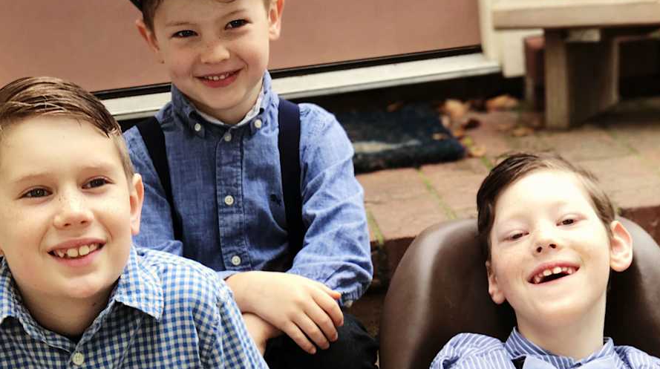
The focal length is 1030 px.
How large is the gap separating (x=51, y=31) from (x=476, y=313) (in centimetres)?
160

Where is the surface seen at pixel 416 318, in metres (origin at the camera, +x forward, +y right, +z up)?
(2.13, 0.18, -0.28)

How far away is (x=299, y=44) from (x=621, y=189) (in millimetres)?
1043

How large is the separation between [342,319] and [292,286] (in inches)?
5.1

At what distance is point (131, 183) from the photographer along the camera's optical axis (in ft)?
6.05

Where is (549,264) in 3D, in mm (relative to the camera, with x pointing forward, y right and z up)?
(1974, 416, -152)

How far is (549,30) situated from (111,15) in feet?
4.42

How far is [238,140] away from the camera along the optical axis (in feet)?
7.34

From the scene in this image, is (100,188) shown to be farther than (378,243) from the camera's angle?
No

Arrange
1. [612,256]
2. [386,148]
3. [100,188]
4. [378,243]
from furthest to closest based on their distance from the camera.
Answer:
[386,148] → [378,243] → [612,256] → [100,188]

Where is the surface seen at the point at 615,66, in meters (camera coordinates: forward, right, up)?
(3.46, 0.95, 0.39)

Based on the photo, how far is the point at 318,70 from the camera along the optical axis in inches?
125

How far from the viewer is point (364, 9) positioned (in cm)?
321

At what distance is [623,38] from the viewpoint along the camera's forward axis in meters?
3.57

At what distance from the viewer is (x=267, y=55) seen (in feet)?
7.28

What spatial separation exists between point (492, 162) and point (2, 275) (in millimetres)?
1677

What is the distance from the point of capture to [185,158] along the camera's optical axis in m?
2.25

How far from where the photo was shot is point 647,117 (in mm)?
3430

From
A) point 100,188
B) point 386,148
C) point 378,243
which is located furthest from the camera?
point 386,148

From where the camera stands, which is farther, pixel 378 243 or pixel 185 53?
pixel 378 243

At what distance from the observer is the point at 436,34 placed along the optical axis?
3.33m

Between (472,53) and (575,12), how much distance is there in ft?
1.39

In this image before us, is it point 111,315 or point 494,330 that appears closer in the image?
point 111,315
